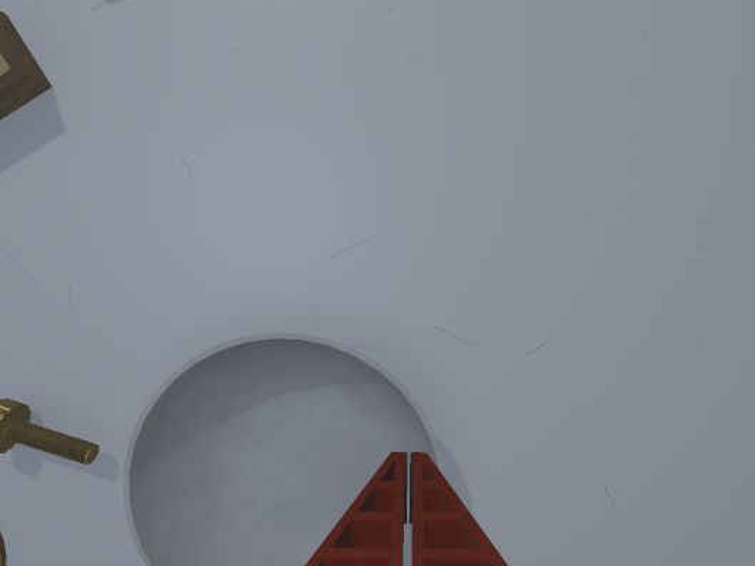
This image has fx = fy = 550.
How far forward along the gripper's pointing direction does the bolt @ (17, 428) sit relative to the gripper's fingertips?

Roughly 12.2 cm

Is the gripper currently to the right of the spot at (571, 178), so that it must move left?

No

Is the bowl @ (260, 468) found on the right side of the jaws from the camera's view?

No

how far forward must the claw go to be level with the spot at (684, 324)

Roughly 15.1 cm

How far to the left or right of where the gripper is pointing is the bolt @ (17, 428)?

Left: 21.7 cm

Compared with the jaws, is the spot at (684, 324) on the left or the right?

Right

